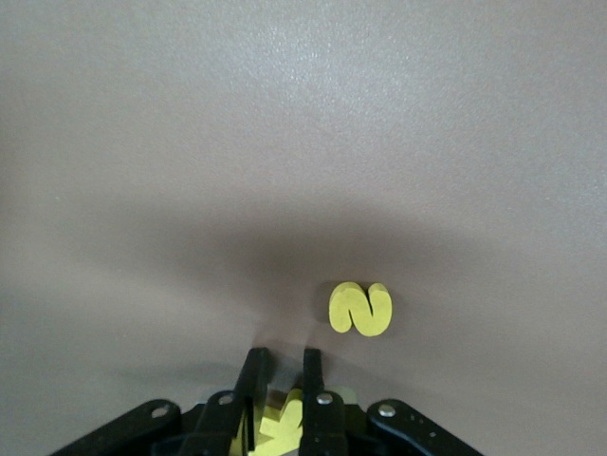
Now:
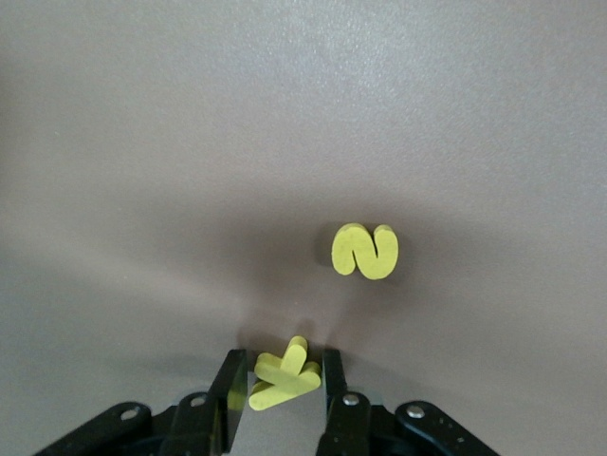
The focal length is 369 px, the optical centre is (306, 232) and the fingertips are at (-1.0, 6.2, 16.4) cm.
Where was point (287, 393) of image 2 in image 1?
[286, 446]
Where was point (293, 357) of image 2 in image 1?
[292, 411]
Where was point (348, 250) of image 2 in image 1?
[345, 310]
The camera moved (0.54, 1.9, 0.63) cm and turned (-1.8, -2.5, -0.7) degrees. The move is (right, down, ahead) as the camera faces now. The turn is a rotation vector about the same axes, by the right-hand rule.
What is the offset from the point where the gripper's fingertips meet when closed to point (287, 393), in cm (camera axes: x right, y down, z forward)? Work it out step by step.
Match in image 1: (286, 446)
Lens distortion: small
Corrected for the turn = (286, 446) rotated by (1.8, 2.5, 0.7) degrees = (300, 430)
Disparity in y = 430 - 393 = 37 px
Pixels from centre = 430 - 232 = 198 px
Depth = (focal length · move down - pixels from centre · move ahead) / disparity = (369 · 1.9 - 198 · 0.63) / 37 = (701.1 - 124.74) / 37 = 576.36 / 37 = 15.6 cm
Right of the camera = (x - centre x) · depth / focal length = (287 - 306) · 15.6 / 369 = -0.8 cm
Down from the camera = (y - centre y) · depth / focal length = (393 - 232) · 15.6 / 369 = 6.8 cm
Offset = (right, down, depth) - fingertips = (-0.8, 6.8, 15.6) - (-1.0, 6.2, 16.4) = (0.2, 0.6, -0.8) cm
Between the fingers? yes
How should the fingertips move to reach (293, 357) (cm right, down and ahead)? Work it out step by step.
Match in image 1: (292, 411)
Lens distortion: small
Corrected for the turn = (292, 411) rotated by (1.8, 2.5, 0.7) degrees = (306, 397)
Disparity in y = 397 - 357 = 40 px
Pixels from centre = 397 - 232 = 165 px
Depth = (focal length · move down - pixels from centre · move ahead) / disparity = (369 · 1.9 - 165 · 0.63) / 40 = (701.1 - 103.95) / 40 = 597.15 / 40 = 14.9 cm
Right of the camera = (x - centre x) · depth / focal length = (293 - 306) · 14.9 / 369 = -0.5 cm
Down from the camera = (y - centre y) · depth / focal length = (357 - 232) · 14.9 / 369 = 5.0 cm
Offset = (right, down, depth) - fingertips = (-0.5, 5.0, 14.9) - (-1.0, 6.2, 16.4) = (0.5, -1.2, -1.5) cm
Between the fingers? maybe
